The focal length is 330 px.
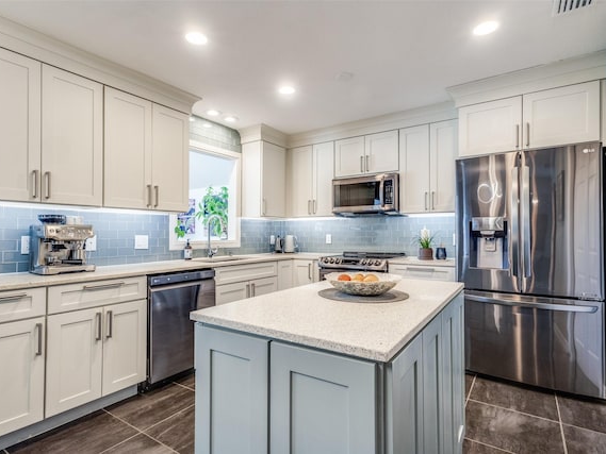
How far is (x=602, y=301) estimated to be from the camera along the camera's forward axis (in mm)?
2332

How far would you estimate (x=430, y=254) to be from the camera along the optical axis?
11.4 feet

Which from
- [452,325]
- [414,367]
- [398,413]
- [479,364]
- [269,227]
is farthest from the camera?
[269,227]

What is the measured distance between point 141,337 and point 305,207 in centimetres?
252

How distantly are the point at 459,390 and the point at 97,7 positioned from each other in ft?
9.85

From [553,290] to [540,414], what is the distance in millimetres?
875

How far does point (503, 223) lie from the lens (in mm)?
2661

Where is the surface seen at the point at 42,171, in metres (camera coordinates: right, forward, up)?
(-1.74, 2.25, 0.37)

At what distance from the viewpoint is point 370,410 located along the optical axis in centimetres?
86

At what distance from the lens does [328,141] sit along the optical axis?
167 inches

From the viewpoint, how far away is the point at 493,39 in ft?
7.44

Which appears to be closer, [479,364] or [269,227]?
[479,364]

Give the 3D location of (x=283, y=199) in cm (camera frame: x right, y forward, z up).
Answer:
(-26, 452, 38)

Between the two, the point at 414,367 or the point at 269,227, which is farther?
the point at 269,227

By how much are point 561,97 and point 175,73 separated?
3122 millimetres

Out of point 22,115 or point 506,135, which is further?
point 506,135

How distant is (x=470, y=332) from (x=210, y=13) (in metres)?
3.06

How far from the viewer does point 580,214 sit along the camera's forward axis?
7.79ft

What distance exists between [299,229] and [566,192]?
3094 millimetres

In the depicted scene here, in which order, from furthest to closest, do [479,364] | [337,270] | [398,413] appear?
1. [337,270]
2. [479,364]
3. [398,413]

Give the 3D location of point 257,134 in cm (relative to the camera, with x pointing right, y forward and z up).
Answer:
(-57, 413, 115)

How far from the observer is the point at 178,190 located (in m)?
3.15

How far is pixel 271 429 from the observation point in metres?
1.06
